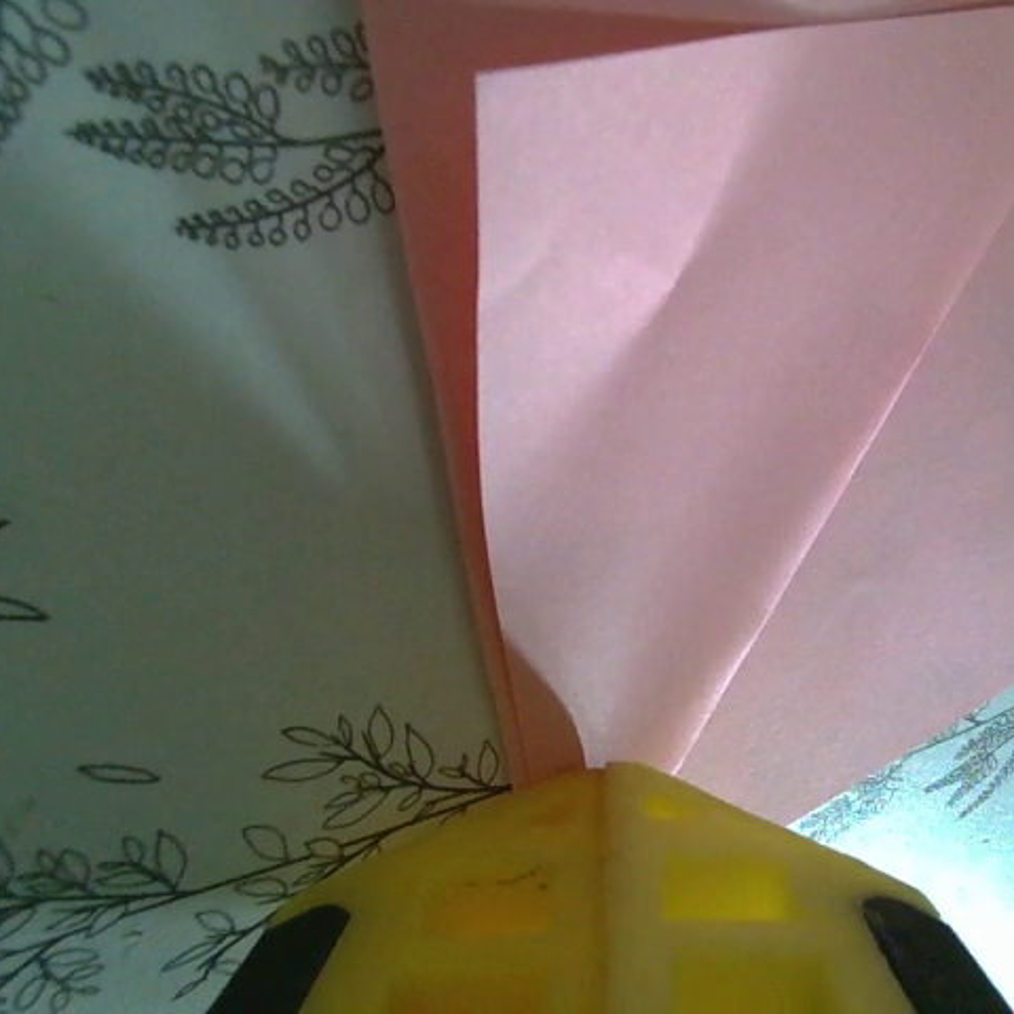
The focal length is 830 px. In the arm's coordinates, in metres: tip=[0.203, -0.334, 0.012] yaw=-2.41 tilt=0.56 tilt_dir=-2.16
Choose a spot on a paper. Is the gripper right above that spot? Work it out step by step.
Paper: pixel (746, 434)
Going straight down, the gripper lands at: (600, 805)
Gap right in the image ≈ 0.017 m
Gap up in the image ≈ 0.043 m
Image right, in the arm's axes = (cos(yaw), sin(yaw)) = (cos(-2.41), sin(-2.41)) = (-0.744, -0.668)
Image up, in the arm's axes = (-sin(yaw), cos(yaw)) = (0.668, -0.744)
Move = gap right × image right + gap up × image up = 0.017 × (-0.744, -0.668) + 0.043 × (0.668, -0.744) = (0.016, -0.043) m
New position = tip + move = (0.203, -0.334) + (0.016, -0.043) = (0.219, -0.377) m
Length of the move = √(0.016² + (-0.043)²) = 0.046 m
Lined up (within 0.02 m)? 0.046 ≥ 0.02, so no
